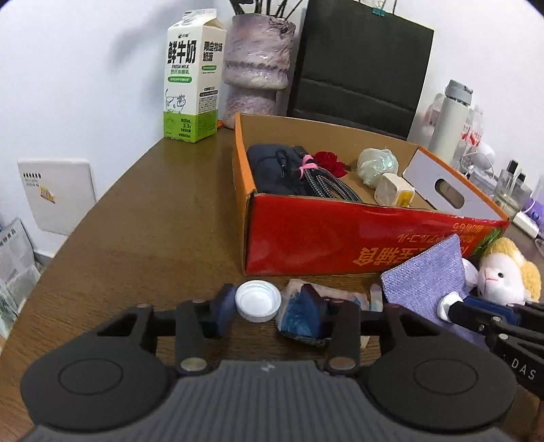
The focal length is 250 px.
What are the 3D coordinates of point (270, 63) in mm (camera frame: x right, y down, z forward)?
(2, -292, 382)

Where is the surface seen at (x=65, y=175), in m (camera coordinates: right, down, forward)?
(-0.678, -0.172, 0.626)

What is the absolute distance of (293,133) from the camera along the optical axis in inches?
13.46

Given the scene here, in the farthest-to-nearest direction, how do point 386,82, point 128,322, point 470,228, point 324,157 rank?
point 386,82 > point 324,157 > point 470,228 > point 128,322

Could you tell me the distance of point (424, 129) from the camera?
549mm

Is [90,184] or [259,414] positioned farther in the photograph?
[90,184]

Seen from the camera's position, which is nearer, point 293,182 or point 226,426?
point 226,426

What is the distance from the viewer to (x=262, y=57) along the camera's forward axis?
1.220ft

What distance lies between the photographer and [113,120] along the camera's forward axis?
0.543 metres

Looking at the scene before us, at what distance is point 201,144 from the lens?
388 millimetres

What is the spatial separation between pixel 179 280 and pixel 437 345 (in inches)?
6.43

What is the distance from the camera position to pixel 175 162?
0.324 m

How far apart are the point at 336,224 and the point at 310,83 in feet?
1.208

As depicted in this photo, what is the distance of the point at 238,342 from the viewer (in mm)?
143

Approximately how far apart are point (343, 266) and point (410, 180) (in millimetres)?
299

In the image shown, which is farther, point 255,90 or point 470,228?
point 255,90

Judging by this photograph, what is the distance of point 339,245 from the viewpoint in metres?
0.174

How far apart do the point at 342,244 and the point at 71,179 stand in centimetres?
85.7

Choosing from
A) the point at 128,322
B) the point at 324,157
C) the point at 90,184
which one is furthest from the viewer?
the point at 90,184

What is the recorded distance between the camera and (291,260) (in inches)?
7.01

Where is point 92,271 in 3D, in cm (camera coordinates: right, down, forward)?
(-13.8, 3.4, 16.1)

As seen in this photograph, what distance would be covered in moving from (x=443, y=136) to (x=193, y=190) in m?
0.506

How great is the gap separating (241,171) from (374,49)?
0.420m
